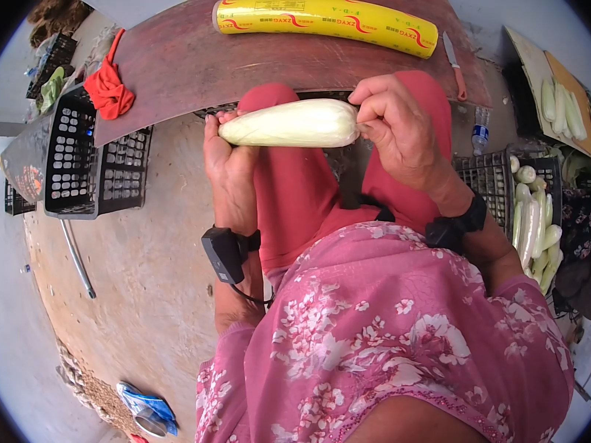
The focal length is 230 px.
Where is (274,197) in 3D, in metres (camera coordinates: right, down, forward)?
(-0.032, -0.036, 0.339)

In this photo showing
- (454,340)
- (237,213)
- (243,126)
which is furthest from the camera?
(237,213)

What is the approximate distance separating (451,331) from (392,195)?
27.6 cm

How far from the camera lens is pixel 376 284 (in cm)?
21.1

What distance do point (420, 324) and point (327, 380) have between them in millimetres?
88

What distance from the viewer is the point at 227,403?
0.156 metres

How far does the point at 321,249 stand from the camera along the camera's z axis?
28.7 centimetres

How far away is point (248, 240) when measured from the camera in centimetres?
28.2

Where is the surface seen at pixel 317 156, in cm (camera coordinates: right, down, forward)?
(3.6, -10.9, 37.0)

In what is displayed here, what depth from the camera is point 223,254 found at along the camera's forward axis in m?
0.248

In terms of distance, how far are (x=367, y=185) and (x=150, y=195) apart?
75.3 cm

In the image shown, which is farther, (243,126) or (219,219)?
(219,219)

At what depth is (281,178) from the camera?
327 millimetres

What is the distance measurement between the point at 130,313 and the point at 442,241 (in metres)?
1.223

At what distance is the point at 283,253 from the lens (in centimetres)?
37.3

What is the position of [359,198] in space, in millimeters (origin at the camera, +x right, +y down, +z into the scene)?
(135, -50, 467)

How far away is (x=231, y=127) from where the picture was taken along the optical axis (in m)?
0.264

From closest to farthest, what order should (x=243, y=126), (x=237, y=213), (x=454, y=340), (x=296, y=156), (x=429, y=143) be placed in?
(x=454, y=340)
(x=429, y=143)
(x=243, y=126)
(x=237, y=213)
(x=296, y=156)

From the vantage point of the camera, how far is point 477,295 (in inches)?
6.36

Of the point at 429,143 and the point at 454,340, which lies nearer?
the point at 454,340

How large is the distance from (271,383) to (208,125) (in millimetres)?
319

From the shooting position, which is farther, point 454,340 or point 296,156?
point 296,156

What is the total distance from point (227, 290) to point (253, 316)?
0.054 metres
